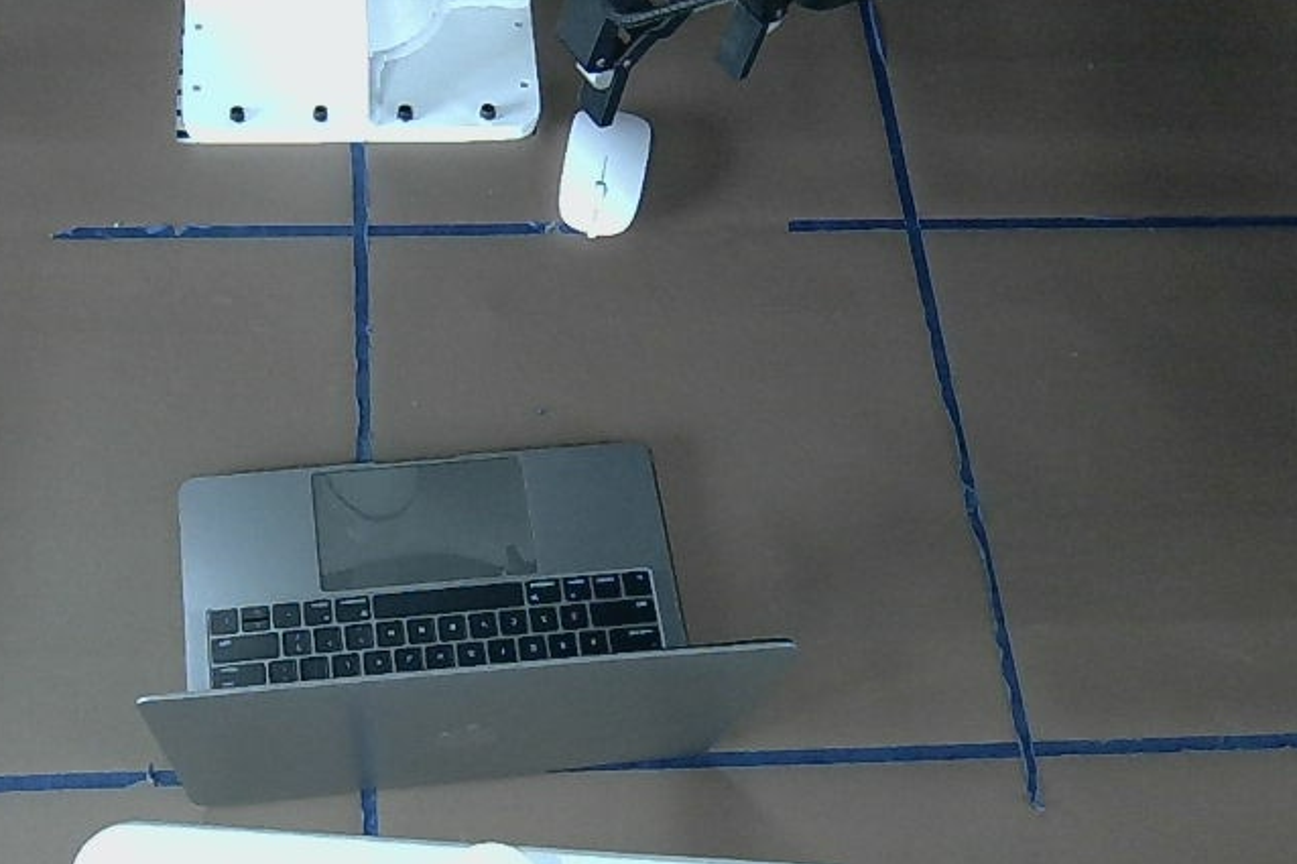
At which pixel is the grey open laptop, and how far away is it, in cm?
(297, 653), 85.2 cm
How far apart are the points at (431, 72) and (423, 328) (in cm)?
21.8
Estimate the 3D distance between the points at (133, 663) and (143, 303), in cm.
26.5
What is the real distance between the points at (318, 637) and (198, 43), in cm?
49.2
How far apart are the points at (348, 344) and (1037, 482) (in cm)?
47.3
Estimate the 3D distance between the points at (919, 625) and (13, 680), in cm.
56.4
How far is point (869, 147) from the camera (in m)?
1.060
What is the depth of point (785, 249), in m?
1.011
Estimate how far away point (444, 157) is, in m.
1.024
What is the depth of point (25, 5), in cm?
107.1
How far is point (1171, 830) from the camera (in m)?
0.845
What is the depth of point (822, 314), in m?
0.988
